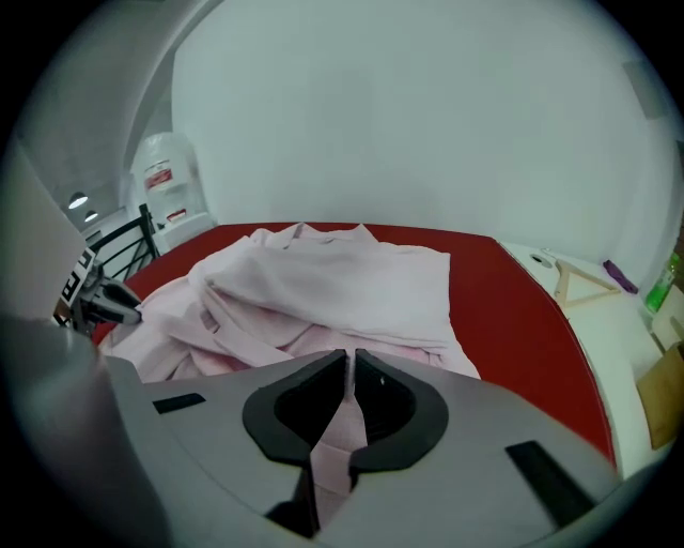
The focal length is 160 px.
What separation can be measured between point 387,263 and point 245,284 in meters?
0.22

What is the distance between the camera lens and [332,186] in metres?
0.47

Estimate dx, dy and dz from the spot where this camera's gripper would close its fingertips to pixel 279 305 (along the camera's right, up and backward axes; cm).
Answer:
(-7.0, 1.6, -6.3)

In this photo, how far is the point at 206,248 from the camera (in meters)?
0.43

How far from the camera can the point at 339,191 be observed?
0.47 meters

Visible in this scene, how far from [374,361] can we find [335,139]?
52.8 centimetres

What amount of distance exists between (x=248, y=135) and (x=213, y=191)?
1.228 feet

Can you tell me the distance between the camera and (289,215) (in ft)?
1.85

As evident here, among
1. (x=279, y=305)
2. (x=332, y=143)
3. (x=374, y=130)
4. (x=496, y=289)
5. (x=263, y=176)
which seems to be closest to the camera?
(x=279, y=305)

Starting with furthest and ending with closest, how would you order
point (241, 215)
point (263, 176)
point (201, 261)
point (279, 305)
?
point (241, 215)
point (263, 176)
point (201, 261)
point (279, 305)

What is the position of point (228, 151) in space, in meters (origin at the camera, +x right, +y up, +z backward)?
(-0.505, 0.505, -0.484)

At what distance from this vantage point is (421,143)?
0.33 metres

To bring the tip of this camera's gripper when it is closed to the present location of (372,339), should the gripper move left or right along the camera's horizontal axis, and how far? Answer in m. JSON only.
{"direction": "right", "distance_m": 0.029}

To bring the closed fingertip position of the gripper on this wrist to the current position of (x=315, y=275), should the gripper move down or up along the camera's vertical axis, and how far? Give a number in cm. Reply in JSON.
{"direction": "up", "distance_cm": 4.8}

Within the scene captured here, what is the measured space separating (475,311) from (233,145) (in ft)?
2.91

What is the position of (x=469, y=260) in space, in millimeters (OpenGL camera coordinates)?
(232, 23, -268)

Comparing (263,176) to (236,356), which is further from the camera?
(263,176)

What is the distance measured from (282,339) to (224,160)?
81.6 cm

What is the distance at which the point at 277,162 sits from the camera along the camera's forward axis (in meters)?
0.47

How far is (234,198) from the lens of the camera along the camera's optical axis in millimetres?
600

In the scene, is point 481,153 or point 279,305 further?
point 481,153

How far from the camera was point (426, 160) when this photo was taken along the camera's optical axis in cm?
34.7

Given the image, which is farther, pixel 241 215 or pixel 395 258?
pixel 241 215

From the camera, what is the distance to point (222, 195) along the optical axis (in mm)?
611

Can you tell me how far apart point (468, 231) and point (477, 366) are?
42.0 centimetres

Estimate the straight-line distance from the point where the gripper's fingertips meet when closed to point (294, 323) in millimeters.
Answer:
72

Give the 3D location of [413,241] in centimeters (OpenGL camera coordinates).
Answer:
(14.9, 7.2, -35.7)
